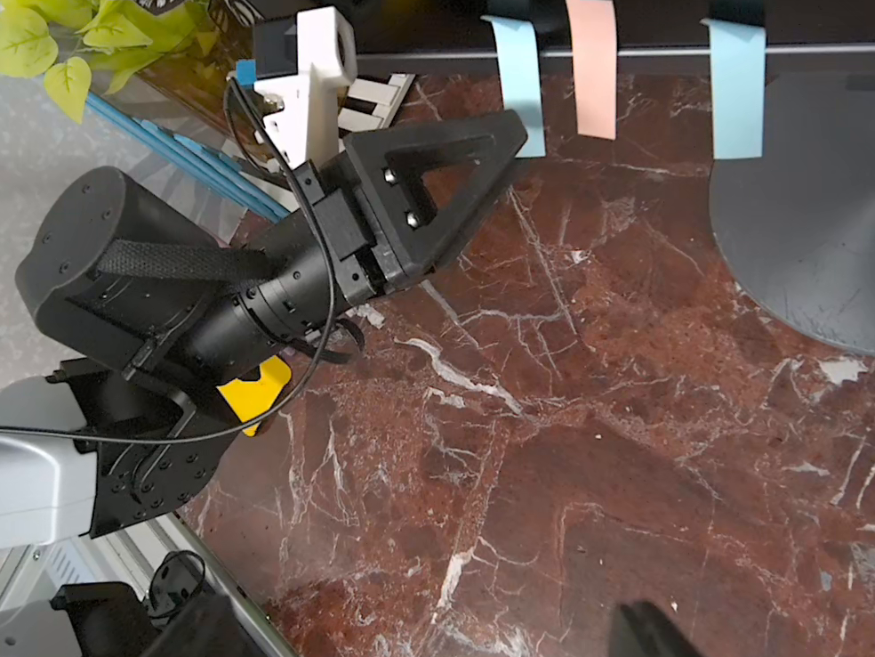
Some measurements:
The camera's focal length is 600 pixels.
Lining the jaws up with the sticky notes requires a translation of 7.8 cm right and 4.3 cm up.
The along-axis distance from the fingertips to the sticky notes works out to 22.6 cm.
